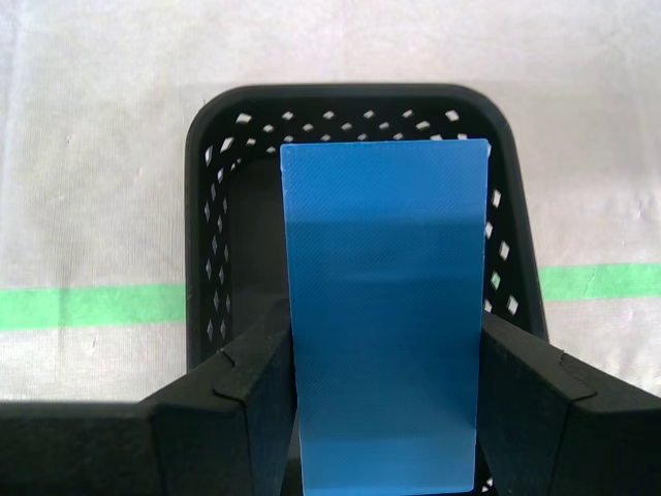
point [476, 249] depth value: 3 inches
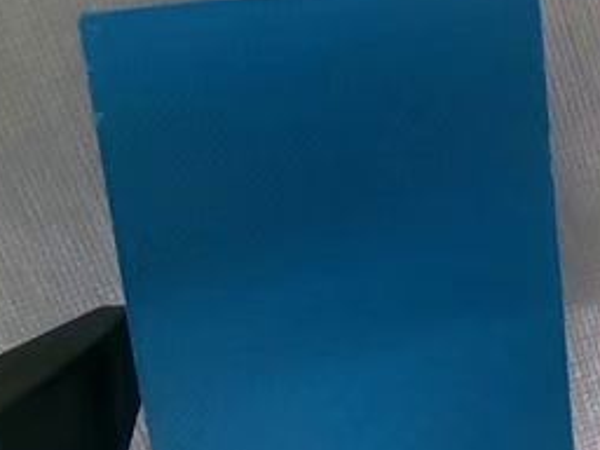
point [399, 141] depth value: 3 inches
